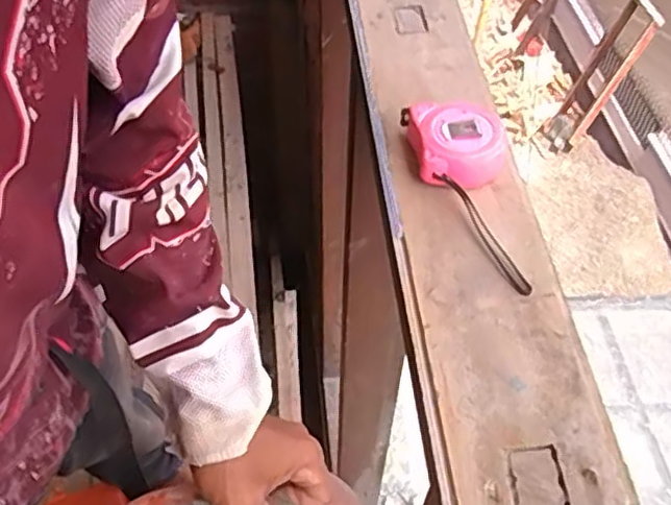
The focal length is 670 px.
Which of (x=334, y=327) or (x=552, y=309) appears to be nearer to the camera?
(x=552, y=309)

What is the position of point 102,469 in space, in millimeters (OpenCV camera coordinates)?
(-370, 344, 1071)

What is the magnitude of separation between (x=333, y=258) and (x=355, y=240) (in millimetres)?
1037

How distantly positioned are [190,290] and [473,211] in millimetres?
277

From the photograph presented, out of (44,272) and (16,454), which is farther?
(16,454)

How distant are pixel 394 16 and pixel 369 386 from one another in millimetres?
914

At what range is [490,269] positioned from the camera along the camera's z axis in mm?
568

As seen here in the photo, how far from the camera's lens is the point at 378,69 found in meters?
0.762

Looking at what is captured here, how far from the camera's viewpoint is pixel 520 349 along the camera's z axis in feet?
1.705

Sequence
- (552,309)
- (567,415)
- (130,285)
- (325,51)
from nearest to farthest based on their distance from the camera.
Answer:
(130,285)
(567,415)
(552,309)
(325,51)

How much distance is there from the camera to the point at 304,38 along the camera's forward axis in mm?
2551

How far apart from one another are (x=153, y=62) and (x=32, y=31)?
0.155 metres

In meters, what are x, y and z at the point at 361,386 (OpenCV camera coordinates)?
(0.056, 0.295, 1.482)

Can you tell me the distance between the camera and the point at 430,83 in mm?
730

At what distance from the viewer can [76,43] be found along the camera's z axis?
0.913ft

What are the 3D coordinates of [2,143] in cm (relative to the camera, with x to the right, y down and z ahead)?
(-13.2, -4.3, 26.7)

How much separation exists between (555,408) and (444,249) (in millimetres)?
161

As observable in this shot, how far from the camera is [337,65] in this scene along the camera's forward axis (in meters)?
1.430

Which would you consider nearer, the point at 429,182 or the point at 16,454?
the point at 16,454

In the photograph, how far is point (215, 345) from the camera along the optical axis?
45.4 cm

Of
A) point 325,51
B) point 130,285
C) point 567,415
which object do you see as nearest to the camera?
point 130,285

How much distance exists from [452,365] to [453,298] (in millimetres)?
62

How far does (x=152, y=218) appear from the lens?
0.413m
